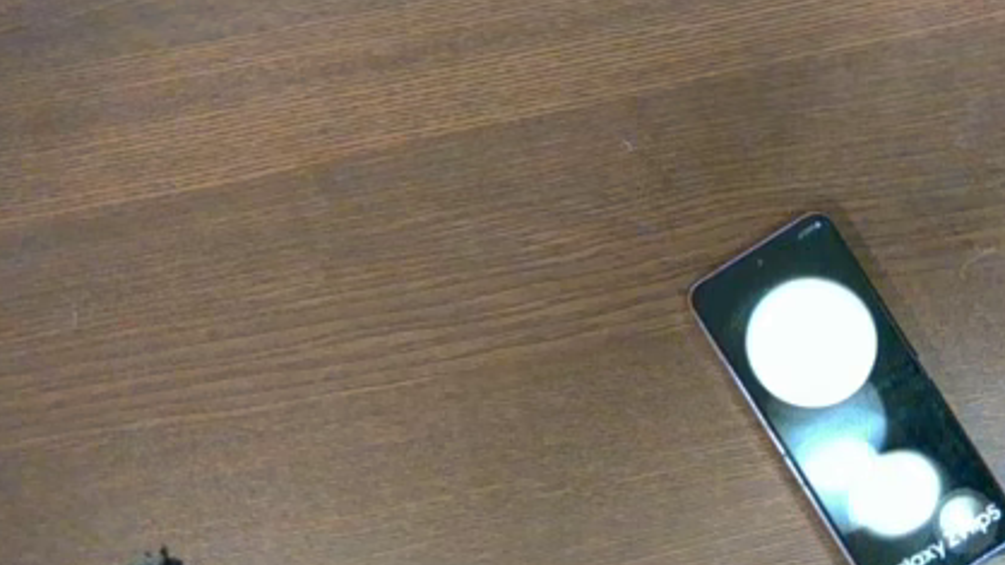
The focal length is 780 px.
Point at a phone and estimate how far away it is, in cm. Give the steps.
Location: (861, 424)
Endpoints: (785, 456), (923, 368)
Size in the image = sqrt((923 - 785)^2 + (456 - 368)^2) = 164 px
Actual size ≈ 7.1 cm
Distance = focal length * actual size / size in the image = 780 * 7.1 / 164 = 33.8 cm
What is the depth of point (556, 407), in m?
0.347
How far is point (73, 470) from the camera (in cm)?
35.1
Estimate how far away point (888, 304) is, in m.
0.345
